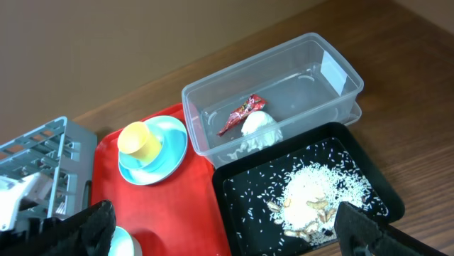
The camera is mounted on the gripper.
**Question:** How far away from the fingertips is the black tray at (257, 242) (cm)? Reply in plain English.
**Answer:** Around 34.2 centimetres, I'd say.

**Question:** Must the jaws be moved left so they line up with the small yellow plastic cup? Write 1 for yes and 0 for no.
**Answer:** 1

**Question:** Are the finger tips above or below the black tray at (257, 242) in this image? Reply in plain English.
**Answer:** In the image, the finger tips are above the black tray at (257, 242).

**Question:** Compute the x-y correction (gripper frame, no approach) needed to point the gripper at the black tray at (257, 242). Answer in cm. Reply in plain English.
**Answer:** Move 5.5 centimetres right and 27.0 centimetres down.

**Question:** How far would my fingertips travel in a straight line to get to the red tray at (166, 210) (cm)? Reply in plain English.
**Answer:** About 41.9 centimetres from the red tray at (166, 210).

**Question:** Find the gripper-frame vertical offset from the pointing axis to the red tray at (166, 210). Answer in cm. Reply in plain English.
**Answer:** You'd move 28.0 centimetres down.

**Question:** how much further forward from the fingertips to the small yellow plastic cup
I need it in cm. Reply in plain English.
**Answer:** Close to 34.1 centimetres.

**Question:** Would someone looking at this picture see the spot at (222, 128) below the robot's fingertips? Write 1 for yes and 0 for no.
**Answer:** 0.

